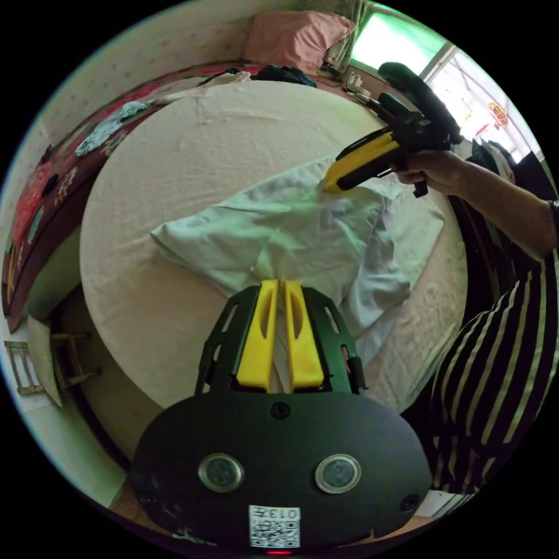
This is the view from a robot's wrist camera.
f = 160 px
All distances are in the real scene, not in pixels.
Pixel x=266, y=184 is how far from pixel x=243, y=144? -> Approx. 9 centimeters.
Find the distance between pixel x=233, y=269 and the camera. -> Approx. 16 centimeters.
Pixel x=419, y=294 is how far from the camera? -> Approx. 21 centimeters.
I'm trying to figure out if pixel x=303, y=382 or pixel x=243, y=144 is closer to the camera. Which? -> Pixel x=303, y=382.
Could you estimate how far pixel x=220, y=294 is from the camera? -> Approx. 15 centimeters.
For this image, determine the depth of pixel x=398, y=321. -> Approx. 19 centimeters.
